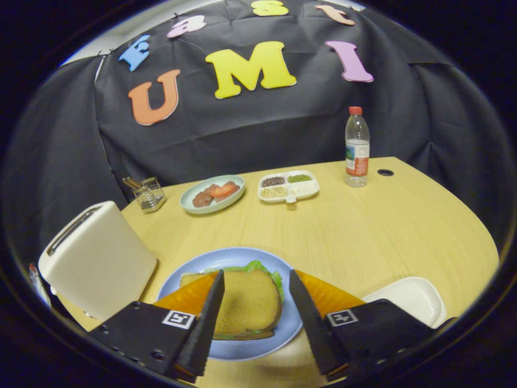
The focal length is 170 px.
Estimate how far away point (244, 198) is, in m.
0.474
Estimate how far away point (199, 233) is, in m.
0.349
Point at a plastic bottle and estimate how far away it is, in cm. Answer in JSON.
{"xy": [356, 127], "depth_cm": 33.4}
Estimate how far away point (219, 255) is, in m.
0.246
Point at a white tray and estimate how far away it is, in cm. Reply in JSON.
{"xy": [301, 190], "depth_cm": 42.7}
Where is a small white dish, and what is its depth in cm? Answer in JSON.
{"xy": [219, 179], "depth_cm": 56.7}
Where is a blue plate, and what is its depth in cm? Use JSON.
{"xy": [226, 259], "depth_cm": 24.7}
